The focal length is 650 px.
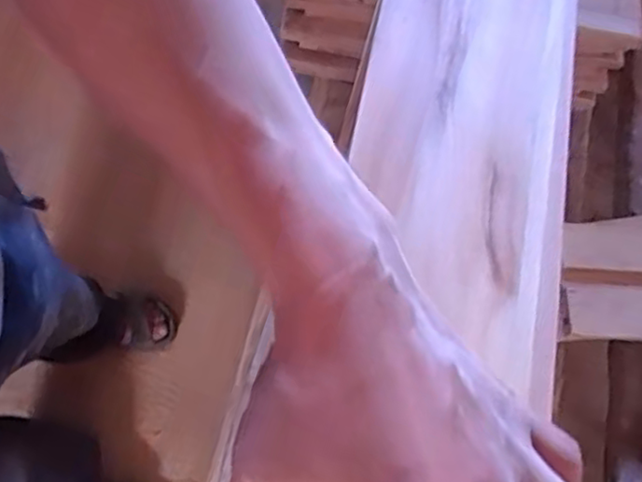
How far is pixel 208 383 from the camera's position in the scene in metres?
1.337

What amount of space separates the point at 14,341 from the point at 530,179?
0.481 metres

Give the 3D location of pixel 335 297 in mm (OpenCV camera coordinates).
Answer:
(5, 19, 237)

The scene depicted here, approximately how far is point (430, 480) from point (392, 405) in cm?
2.6

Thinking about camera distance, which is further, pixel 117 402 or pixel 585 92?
pixel 117 402

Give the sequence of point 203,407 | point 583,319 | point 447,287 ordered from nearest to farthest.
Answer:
point 447,287 < point 583,319 < point 203,407

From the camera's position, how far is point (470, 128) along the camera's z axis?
347 mm

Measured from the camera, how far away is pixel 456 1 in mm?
364

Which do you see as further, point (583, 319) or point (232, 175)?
point (583, 319)

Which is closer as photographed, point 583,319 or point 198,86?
point 198,86

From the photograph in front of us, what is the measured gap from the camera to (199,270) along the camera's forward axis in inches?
56.32

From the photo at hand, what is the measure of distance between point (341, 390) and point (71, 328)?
0.684 metres

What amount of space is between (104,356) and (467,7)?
3.836 ft

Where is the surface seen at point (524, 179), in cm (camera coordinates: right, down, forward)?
(10.3, -3.3, 33.6)

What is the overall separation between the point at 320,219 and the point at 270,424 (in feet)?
0.246

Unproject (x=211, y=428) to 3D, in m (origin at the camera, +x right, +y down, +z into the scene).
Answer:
(-0.217, 0.359, 1.306)

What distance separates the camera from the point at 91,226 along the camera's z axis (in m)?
1.463

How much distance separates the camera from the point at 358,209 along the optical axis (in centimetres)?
25.3

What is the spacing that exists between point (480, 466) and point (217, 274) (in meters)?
1.219

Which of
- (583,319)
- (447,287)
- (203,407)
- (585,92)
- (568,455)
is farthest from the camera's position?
(203,407)

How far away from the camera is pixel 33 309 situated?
60.0cm

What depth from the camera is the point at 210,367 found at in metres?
1.349

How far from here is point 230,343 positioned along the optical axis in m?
1.368
